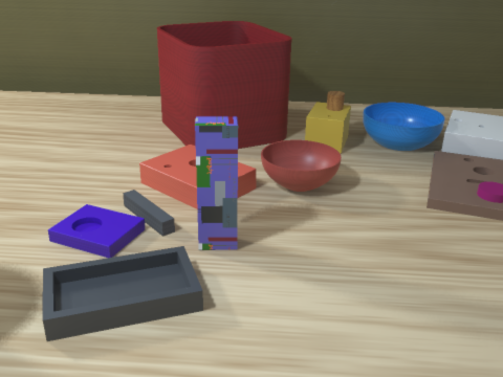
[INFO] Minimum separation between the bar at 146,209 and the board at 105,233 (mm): 6
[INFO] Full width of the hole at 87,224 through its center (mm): 27
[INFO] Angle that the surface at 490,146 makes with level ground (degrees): 90
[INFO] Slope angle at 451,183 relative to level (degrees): 0
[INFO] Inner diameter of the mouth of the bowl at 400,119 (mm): 97
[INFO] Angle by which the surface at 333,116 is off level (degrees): 4
